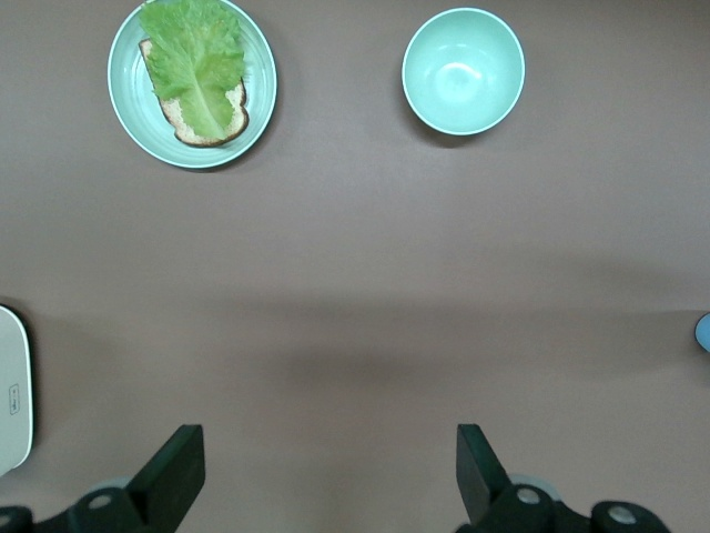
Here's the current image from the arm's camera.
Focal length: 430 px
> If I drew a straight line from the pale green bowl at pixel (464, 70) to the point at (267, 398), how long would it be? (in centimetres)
Estimated: 49 cm.
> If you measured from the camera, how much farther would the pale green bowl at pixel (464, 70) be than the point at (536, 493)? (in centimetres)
Close to 41 cm.
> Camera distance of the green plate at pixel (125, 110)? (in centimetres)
Estimated at 52 cm.
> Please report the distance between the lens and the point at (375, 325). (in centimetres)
I'd say 57 cm.
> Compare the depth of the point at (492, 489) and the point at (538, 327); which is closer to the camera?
The point at (492, 489) is nearer the lens.
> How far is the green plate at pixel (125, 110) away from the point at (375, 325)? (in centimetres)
Estimated: 41 cm.
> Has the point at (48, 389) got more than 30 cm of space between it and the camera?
yes
